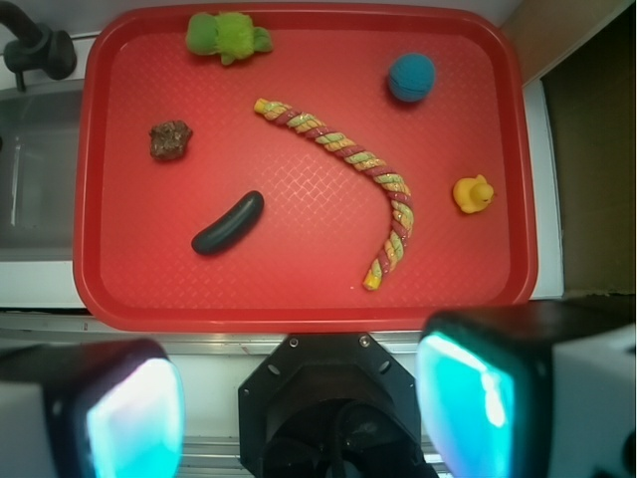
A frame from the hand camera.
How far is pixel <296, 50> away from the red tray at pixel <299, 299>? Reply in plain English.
Measured point to point, pixel <296, 50> and the red tray at pixel <299, 299> are 0.230 m apart.
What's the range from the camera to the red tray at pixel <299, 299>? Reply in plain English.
Relative to the camera, the red tray at pixel <299, 299> sits at a depth of 0.284 m.
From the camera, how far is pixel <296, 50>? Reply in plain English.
Pixel <296, 50> sits 0.302 m from the camera.
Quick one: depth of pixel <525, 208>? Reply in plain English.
Measured from the camera, pixel <525, 208> is 0.285 m away.
